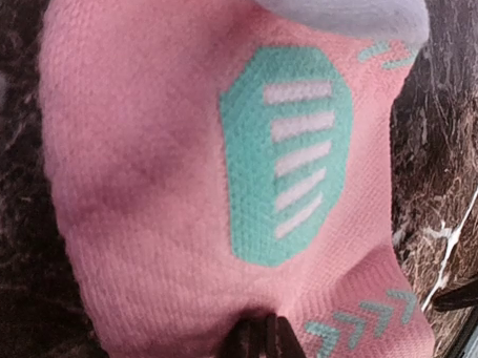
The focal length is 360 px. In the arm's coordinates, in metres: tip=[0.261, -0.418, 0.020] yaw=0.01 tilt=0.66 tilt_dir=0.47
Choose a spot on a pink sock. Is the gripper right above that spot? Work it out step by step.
Pink sock: at (234, 35)
Where the gripper would land: (247, 320)
Offset right in the picture ≈ -0.012 m
Offset up in the picture ≈ 0.077 m
Picture right, in the arm's axes = (cos(yaw), sin(yaw)) = (cos(0.01), sin(0.01)) = (1.000, 0.010)
Picture up, in the arm's axes = (-sin(yaw), cos(yaw)) = (-0.010, 1.000)
Move = offset right × picture right + offset up × picture up = -0.012 × (1.000, 0.010) + 0.077 × (-0.010, 1.000) = (-0.013, 0.077) m
Goal = tip + move = (0.261, -0.418) + (-0.013, 0.077) = (0.248, -0.341) m
Distance to move = √((-0.013)² + 0.077²) = 0.078 m
Lined up (within 0.02 m)? 0.078 ≥ 0.02, so no
